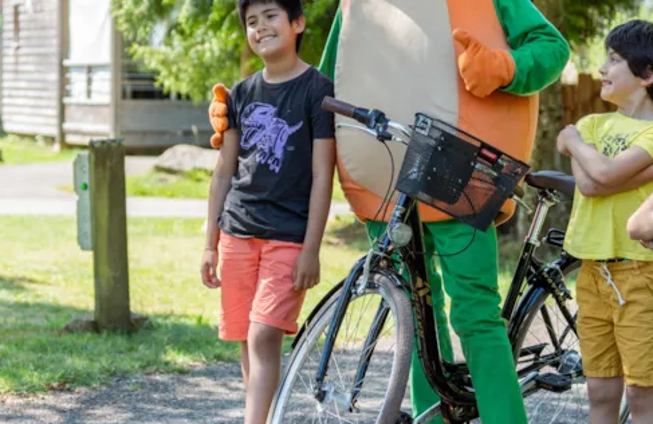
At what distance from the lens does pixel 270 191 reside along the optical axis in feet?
14.7

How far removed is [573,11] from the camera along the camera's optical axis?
12352mm

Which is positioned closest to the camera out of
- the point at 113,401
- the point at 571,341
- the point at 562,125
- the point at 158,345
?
the point at 571,341

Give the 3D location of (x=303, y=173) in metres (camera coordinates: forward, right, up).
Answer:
(4.49, -0.08, 0.13)

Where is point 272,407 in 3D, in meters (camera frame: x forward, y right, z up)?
(4.29, -0.17, -0.61)

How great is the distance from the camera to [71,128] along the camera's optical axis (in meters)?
23.8

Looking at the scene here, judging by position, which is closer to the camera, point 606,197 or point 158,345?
point 606,197

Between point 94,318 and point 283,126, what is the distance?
3.49 m

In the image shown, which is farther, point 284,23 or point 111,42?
point 111,42

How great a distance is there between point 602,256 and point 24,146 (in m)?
21.9

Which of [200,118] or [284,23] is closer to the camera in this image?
[284,23]

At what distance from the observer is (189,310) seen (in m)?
8.59

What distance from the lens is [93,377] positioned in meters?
6.44

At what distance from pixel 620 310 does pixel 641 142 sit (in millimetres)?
498

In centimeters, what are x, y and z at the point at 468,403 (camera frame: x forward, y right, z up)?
(448, 46, -62)

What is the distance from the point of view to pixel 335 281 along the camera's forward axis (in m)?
9.97

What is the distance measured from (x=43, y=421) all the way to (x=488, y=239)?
2206mm

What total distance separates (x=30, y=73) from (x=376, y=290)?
22504 millimetres

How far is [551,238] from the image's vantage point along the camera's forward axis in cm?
475

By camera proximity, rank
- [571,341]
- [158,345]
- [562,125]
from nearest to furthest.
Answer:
[571,341], [158,345], [562,125]

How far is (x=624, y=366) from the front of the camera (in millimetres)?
4047

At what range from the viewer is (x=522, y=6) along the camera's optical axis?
15.0 feet
